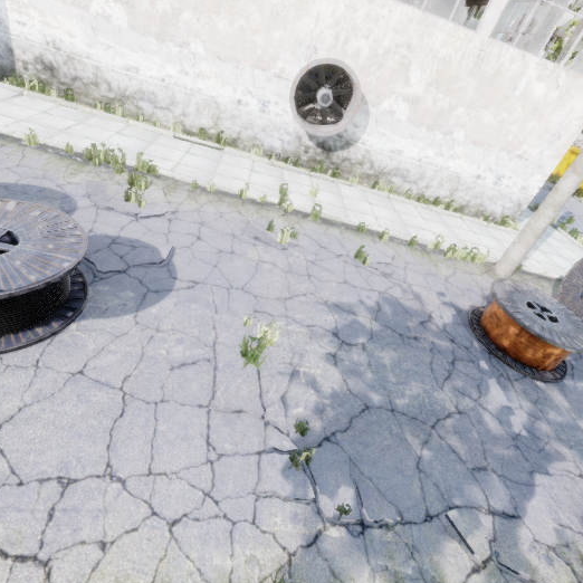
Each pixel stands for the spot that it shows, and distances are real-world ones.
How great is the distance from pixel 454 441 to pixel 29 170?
930cm

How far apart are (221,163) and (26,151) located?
15.7ft

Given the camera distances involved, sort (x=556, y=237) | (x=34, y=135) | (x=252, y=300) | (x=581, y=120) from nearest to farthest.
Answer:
(x=252, y=300) < (x=34, y=135) < (x=581, y=120) < (x=556, y=237)

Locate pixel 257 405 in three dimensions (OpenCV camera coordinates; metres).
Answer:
(-0.43, 1.43, 4.66)

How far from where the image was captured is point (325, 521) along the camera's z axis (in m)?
3.91

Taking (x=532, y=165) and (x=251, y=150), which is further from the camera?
(x=532, y=165)

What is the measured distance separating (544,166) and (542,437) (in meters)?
11.2

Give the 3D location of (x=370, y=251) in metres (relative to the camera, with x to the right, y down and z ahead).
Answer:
(1.98, -1.03, 8.89)

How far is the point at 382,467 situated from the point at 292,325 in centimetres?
245

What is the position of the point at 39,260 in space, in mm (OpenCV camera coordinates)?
(-3021, -387, 4326)

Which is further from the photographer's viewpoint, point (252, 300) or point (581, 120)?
point (581, 120)

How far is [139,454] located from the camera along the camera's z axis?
388 centimetres

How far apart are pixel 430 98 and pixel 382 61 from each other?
2027mm

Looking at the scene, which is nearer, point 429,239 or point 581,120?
point 429,239

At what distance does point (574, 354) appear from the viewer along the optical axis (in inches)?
313

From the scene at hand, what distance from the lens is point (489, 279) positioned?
972cm

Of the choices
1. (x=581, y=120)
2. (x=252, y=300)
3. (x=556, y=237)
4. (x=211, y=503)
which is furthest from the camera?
(x=556, y=237)

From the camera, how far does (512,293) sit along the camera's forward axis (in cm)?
739

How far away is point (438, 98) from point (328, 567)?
12582 millimetres

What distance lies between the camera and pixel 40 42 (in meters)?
10.2

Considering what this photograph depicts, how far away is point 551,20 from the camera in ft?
45.3

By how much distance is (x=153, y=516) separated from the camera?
3.51m

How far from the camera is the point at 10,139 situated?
815cm
